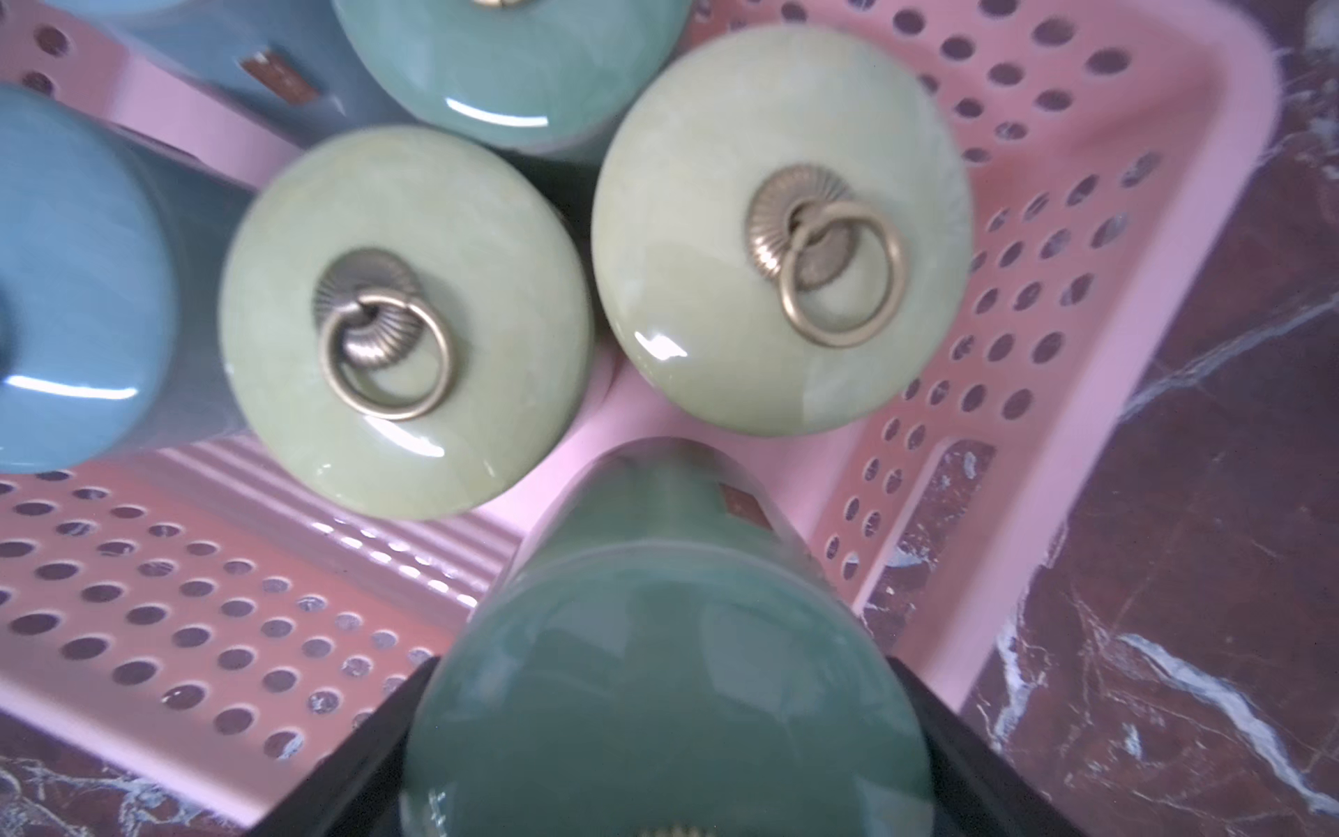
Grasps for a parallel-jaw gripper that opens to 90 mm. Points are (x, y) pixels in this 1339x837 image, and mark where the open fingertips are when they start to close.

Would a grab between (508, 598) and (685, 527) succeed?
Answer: No

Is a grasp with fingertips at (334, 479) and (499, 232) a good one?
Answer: Yes

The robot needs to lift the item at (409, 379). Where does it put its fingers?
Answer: [[239, 386], [545, 284]]

